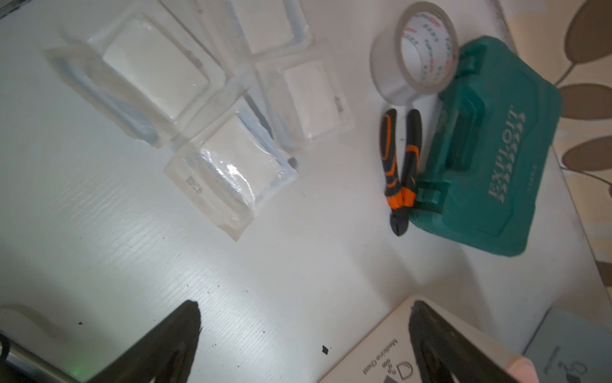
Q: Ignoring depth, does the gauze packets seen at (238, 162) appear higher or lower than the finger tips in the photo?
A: higher
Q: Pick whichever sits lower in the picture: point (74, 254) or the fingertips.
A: the fingertips
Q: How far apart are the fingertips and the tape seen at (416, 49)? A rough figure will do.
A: 34 cm
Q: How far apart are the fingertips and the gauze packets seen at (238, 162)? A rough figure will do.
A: 17 cm
